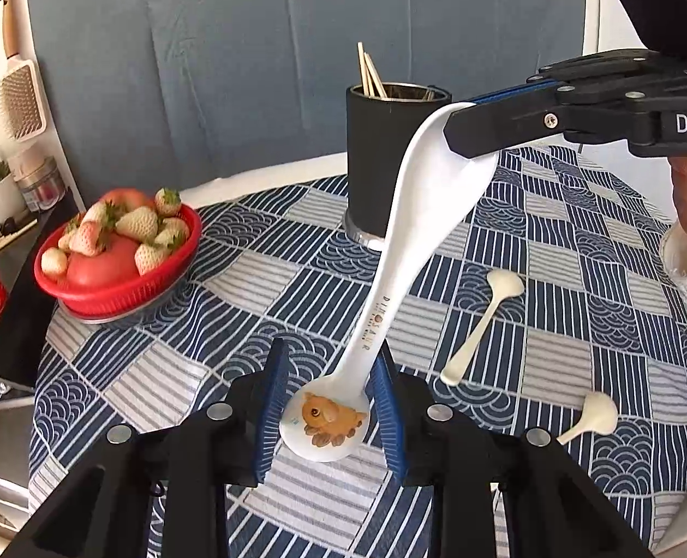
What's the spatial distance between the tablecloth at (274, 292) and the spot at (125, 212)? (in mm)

160 mm

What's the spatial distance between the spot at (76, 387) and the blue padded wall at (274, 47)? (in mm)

482 mm

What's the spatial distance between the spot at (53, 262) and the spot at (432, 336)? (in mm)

331 mm

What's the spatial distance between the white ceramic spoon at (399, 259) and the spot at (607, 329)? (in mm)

295 mm

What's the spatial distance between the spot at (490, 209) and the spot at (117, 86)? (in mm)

548 mm

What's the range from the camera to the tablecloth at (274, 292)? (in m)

0.311 m

